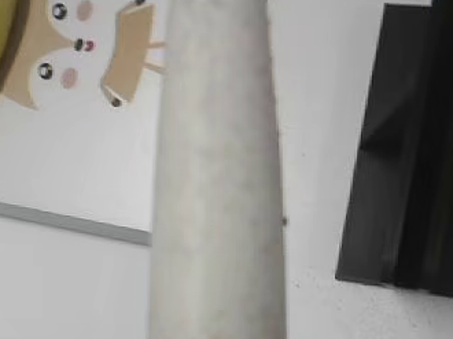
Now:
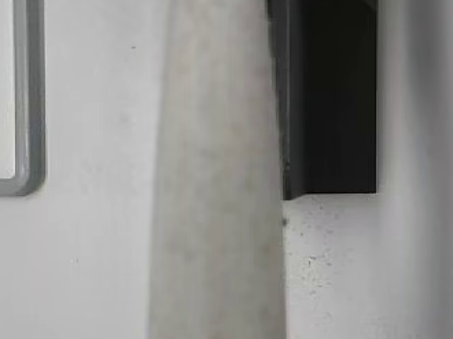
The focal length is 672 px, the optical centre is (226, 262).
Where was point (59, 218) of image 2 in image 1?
hidden
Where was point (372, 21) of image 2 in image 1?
out of view
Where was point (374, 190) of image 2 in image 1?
out of view
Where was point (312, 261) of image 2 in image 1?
out of view
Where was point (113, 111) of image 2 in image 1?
hidden
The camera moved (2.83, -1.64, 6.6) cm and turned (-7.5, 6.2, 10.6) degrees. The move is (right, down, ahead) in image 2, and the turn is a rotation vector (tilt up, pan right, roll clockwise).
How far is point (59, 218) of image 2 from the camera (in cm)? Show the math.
Same point in image 1: hidden, so can't triangulate
Depth ≈ 32.3 cm
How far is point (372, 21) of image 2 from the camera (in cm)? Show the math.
Same point in image 1: out of view, so can't triangulate
Depth ≈ 28.6 cm
